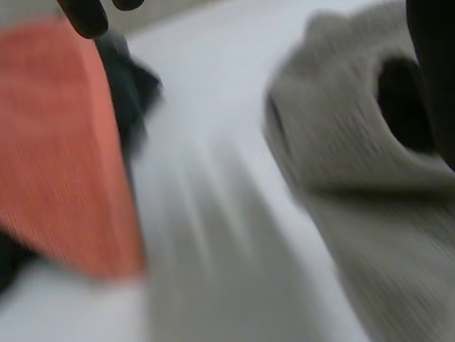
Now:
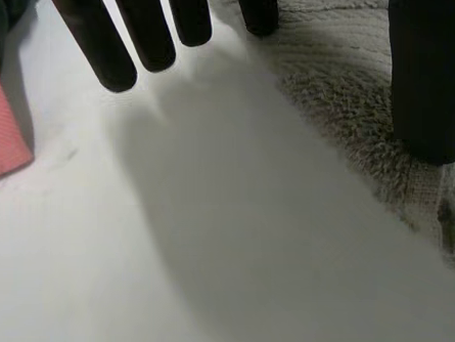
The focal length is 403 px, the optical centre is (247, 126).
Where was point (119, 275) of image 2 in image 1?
out of view
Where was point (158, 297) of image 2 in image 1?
out of view
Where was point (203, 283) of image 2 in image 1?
out of view
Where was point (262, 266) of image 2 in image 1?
out of view
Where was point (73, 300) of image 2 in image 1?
out of view
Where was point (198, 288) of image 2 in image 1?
out of view
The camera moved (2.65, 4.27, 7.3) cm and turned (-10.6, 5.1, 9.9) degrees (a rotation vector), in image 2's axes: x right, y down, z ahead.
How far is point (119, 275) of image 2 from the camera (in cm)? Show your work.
In image 1: out of view, so can't triangulate
Estimated depth ≈ 12.9 cm
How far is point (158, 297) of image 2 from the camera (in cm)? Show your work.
In image 1: out of view, so can't triangulate
Estimated depth ≈ 12.1 cm
